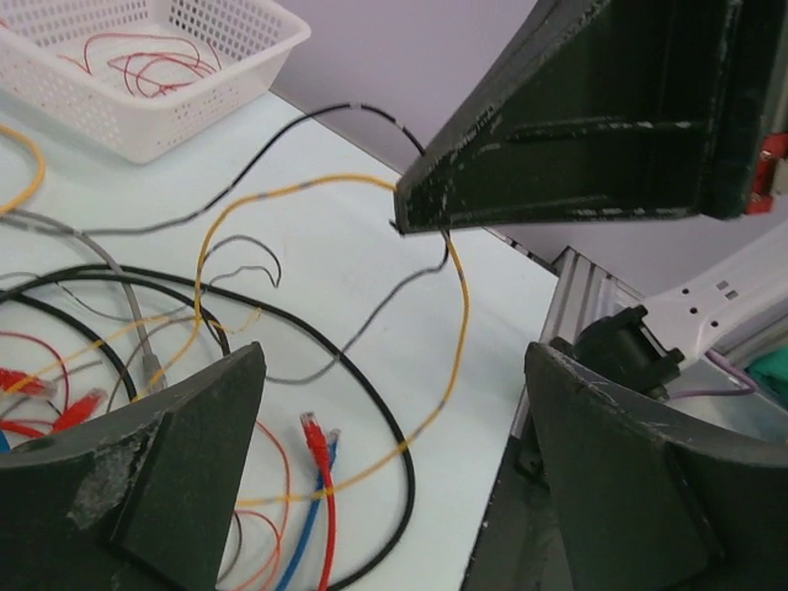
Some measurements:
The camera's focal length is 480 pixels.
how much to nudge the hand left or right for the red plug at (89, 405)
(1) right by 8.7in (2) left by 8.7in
2
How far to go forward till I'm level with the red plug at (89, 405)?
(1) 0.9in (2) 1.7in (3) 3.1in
3
